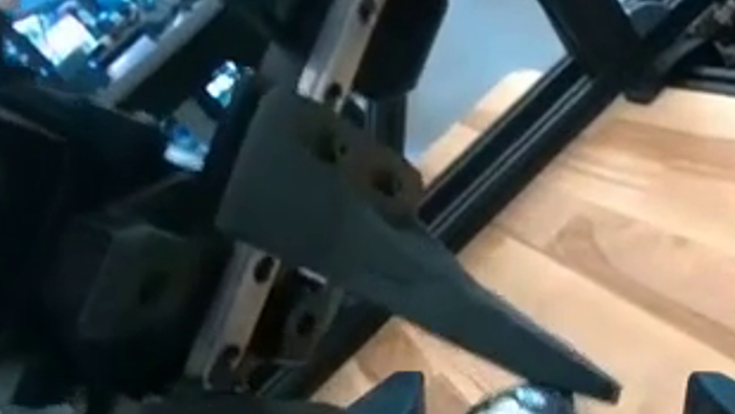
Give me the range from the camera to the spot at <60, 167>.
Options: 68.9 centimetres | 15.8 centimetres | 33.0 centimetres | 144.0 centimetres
15.8 centimetres
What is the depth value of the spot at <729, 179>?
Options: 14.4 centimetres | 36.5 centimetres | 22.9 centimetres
36.5 centimetres
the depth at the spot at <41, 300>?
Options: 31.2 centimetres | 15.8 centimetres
15.8 centimetres
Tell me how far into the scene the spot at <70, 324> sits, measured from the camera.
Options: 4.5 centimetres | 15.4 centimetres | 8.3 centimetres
15.4 centimetres
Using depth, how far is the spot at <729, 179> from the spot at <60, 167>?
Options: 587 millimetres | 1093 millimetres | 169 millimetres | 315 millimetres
315 millimetres
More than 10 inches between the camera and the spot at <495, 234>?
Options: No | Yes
Yes
